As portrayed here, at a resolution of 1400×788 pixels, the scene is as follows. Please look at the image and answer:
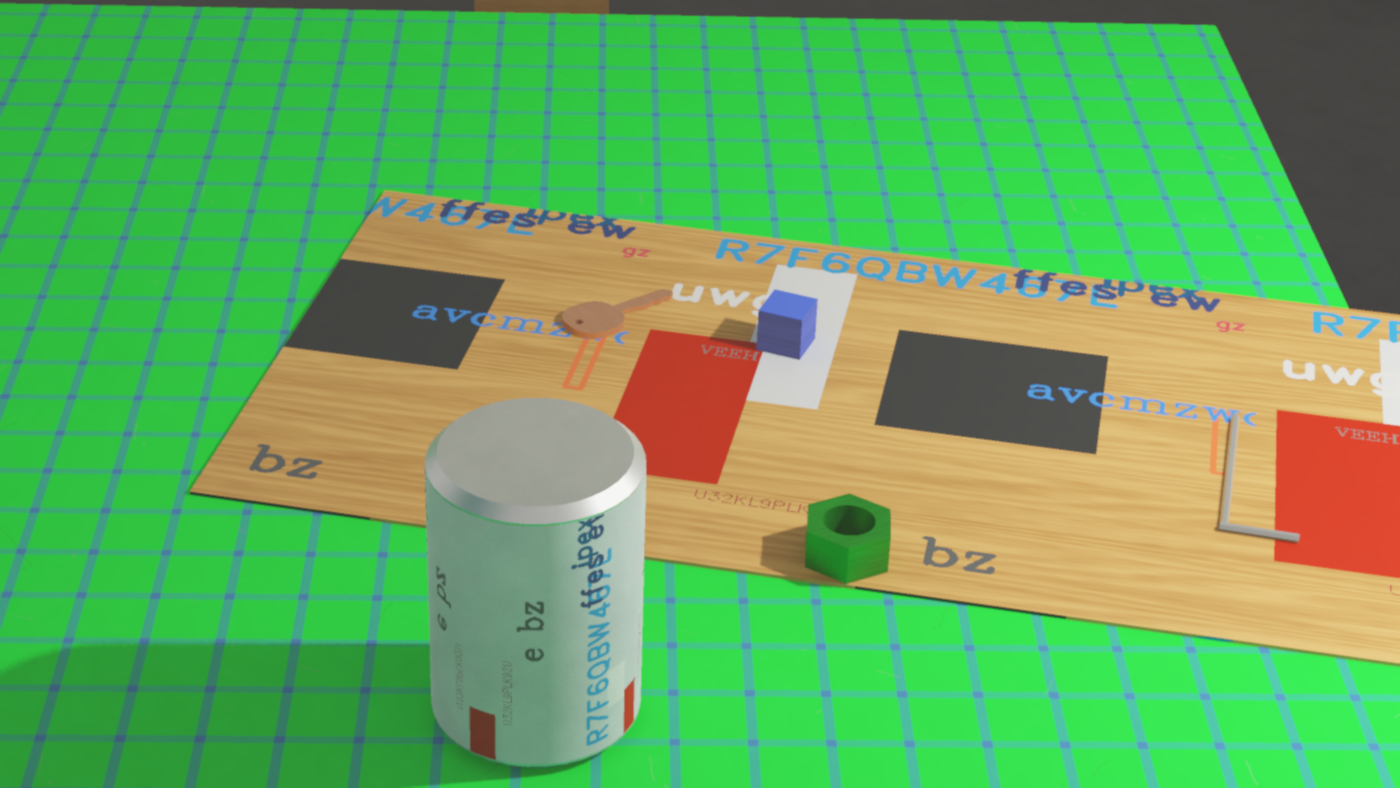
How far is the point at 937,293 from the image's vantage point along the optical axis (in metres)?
1.186

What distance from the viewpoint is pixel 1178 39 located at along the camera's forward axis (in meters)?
1.435

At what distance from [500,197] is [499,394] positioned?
180 millimetres

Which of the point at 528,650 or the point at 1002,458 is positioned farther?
the point at 1002,458

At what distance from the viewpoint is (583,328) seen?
1144mm

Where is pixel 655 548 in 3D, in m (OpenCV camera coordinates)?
(-0.017, 0.060, 1.011)

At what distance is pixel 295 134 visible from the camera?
130.4cm

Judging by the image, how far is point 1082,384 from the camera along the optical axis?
3.686 feet

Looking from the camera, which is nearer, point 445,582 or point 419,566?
point 445,582

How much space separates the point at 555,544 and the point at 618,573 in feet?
0.104

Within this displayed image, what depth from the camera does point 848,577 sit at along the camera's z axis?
994 millimetres

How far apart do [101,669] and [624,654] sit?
0.196 meters

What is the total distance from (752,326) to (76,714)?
36.9 centimetres

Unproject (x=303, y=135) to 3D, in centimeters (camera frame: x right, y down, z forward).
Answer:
(-19.8, -12.9, 130.3)

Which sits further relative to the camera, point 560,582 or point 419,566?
point 419,566

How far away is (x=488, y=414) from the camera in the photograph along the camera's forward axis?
0.888 meters

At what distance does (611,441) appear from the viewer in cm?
87.7
